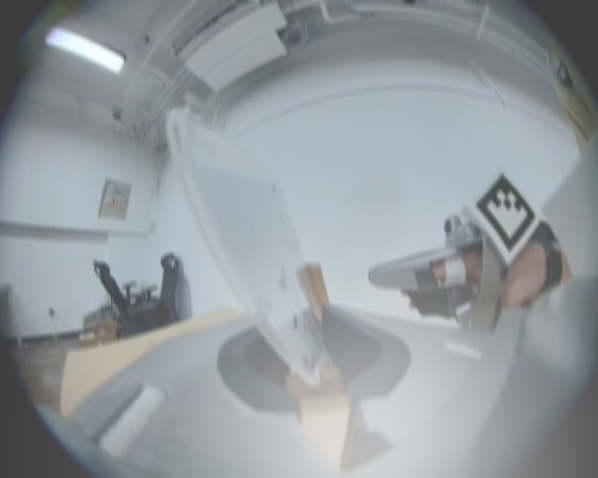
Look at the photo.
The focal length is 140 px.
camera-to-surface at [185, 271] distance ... 114 cm
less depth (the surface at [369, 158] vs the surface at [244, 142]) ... the surface at [369, 158]
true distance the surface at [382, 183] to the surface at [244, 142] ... 104 cm
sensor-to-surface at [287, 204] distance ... 76 cm
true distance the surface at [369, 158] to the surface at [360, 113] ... 34 cm
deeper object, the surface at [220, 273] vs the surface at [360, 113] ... the surface at [220, 273]
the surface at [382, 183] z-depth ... 59 cm
